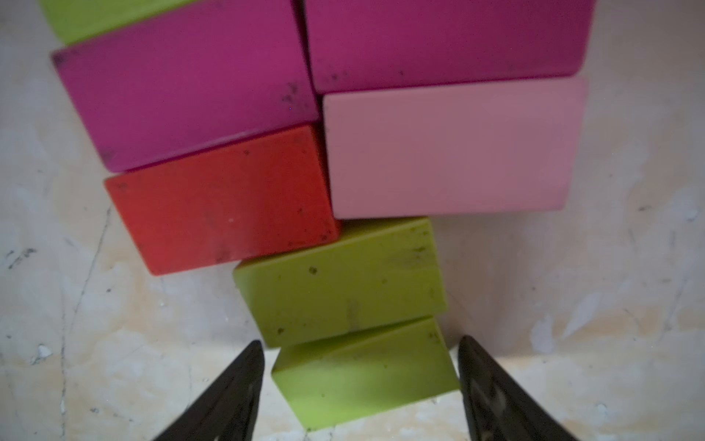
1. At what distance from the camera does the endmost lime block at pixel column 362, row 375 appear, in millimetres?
Close to 84 mm.
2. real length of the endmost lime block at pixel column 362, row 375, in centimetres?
Roughly 5.9 cm at its longest.
